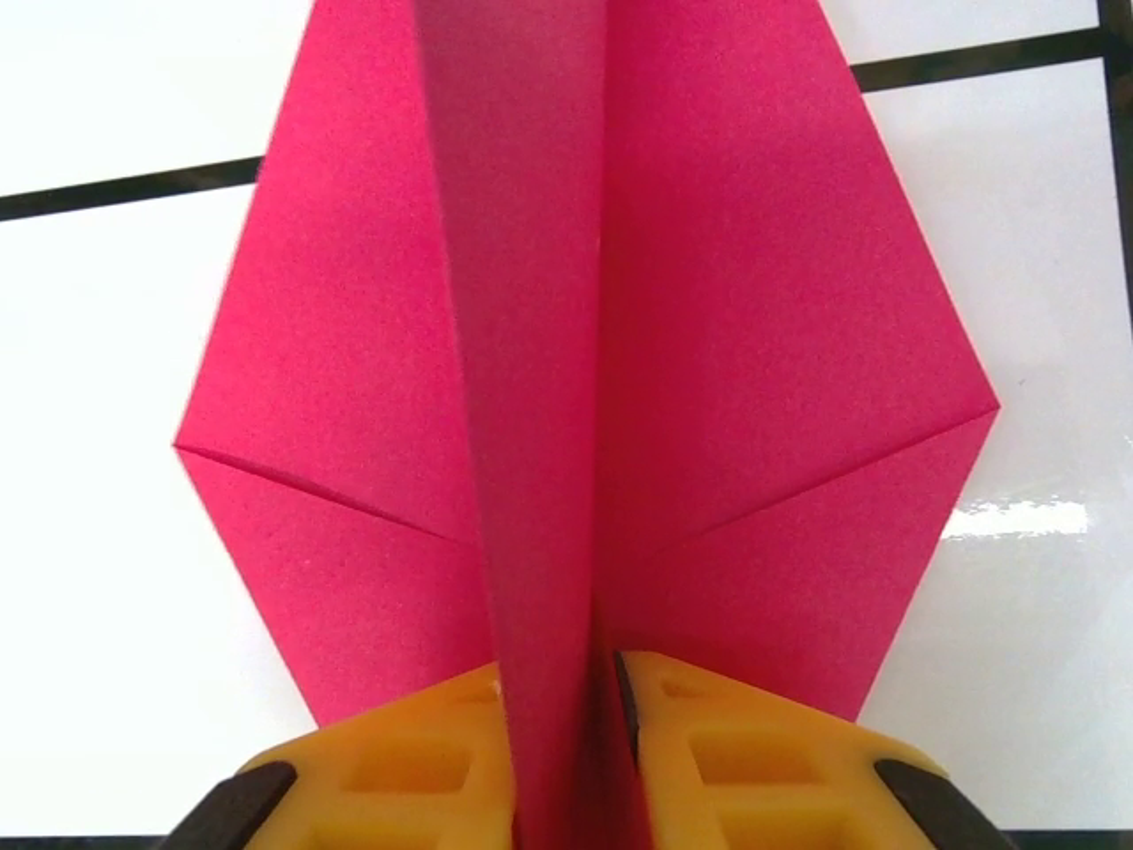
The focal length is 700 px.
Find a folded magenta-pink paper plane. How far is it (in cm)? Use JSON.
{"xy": [744, 355], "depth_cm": 8.8}
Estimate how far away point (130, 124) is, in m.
0.107
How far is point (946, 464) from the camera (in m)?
0.086
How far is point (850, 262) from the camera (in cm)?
8.7
